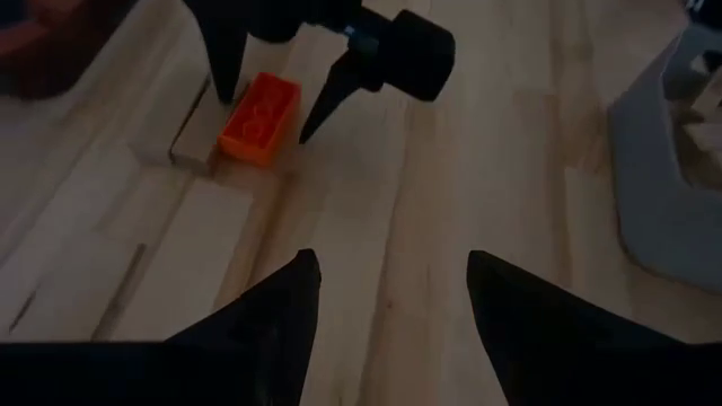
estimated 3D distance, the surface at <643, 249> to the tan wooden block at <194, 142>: 13 in
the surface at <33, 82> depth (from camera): 9 in
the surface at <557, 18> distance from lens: 16 in
